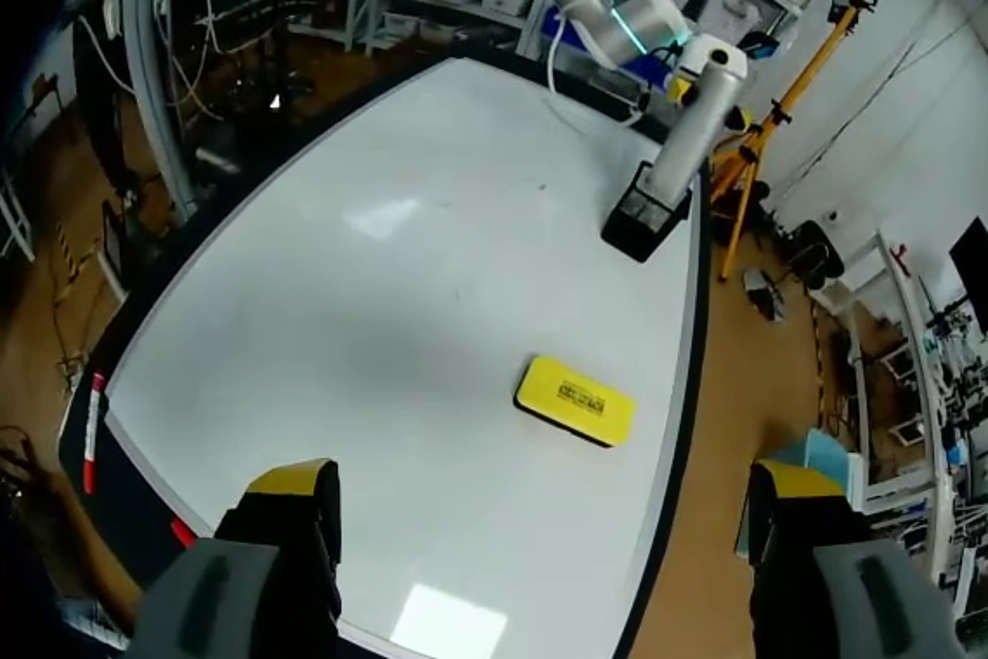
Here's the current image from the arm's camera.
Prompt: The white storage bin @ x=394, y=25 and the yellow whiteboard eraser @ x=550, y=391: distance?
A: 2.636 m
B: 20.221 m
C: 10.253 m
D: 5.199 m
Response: A

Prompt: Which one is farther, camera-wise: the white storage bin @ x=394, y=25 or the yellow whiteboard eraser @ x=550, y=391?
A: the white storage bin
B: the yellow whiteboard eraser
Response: A

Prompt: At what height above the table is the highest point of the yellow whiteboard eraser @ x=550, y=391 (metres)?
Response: 0.026 m

